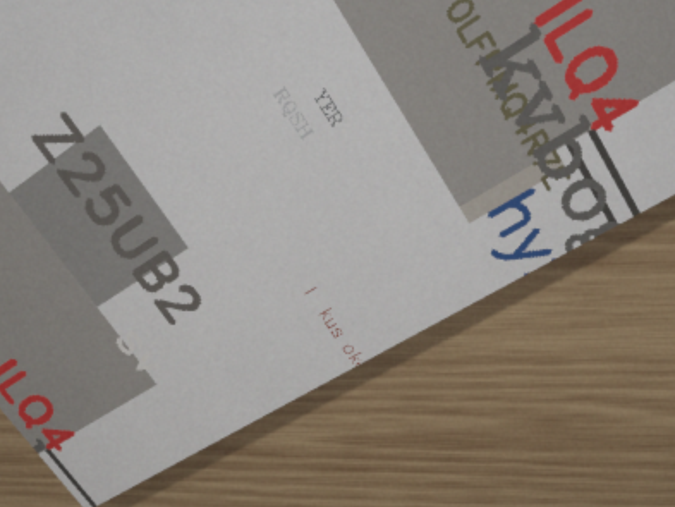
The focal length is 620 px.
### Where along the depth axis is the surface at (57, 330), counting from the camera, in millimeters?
183 millimetres

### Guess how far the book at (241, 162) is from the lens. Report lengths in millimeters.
162 millimetres

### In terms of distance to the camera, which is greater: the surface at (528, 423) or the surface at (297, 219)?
the surface at (528, 423)

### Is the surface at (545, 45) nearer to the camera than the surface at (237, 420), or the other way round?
the surface at (545, 45)

